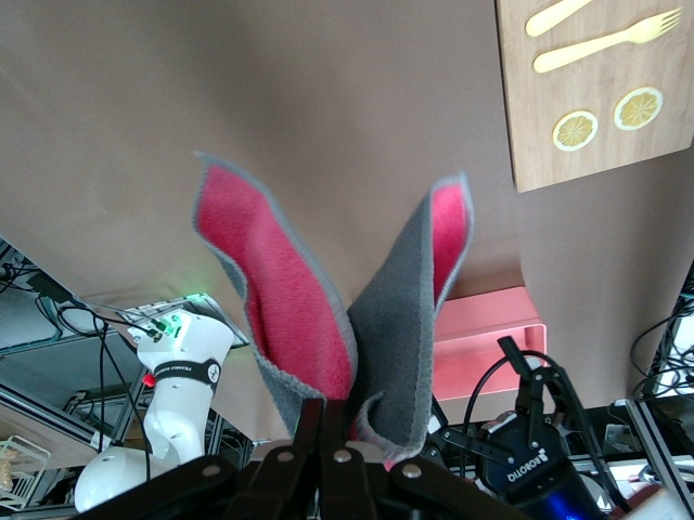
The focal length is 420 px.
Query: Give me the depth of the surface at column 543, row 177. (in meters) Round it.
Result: 0.64 m
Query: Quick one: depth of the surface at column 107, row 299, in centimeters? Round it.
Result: 87 cm
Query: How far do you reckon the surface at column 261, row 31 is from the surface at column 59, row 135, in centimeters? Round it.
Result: 34 cm
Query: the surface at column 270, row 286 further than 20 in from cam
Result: No
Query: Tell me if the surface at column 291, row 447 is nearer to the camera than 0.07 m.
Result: No
